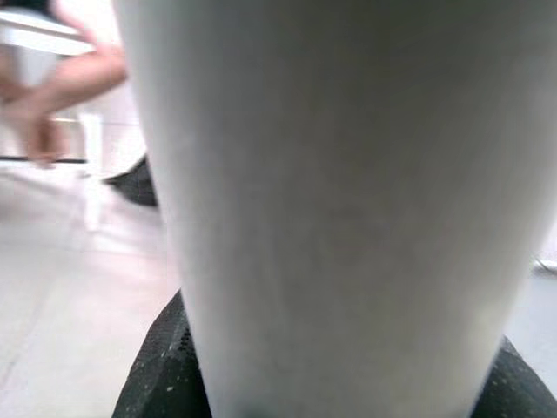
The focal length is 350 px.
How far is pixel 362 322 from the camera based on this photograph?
5.5 cm

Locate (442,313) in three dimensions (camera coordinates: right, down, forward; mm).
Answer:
(25, 17, 55)

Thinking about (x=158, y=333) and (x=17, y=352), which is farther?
(x=17, y=352)

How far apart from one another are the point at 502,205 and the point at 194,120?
0.044 metres

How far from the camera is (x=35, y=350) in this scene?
82.0 cm

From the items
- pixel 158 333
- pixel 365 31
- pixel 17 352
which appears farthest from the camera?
pixel 17 352

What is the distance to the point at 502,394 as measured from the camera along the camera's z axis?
6.4 centimetres

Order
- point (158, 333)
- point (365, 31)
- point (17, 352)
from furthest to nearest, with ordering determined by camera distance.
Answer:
point (17, 352)
point (158, 333)
point (365, 31)

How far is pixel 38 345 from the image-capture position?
833 mm

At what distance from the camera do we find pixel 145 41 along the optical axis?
5.0cm

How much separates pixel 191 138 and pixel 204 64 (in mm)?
10

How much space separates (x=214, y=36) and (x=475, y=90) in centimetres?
3.3

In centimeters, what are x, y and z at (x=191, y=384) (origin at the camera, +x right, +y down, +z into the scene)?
(-1.5, 3.1, 6.3)

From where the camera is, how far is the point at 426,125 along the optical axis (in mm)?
44

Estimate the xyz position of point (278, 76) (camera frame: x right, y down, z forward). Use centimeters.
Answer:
(0.0, -1.6, 4.5)

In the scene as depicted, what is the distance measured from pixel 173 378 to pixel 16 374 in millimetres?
951

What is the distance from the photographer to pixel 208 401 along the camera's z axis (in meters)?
0.066

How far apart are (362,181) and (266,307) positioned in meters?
0.025

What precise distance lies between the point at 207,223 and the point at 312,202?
1.7 cm

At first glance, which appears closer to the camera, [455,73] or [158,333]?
[455,73]

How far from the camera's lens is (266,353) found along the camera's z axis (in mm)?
61

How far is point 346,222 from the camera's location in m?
0.049
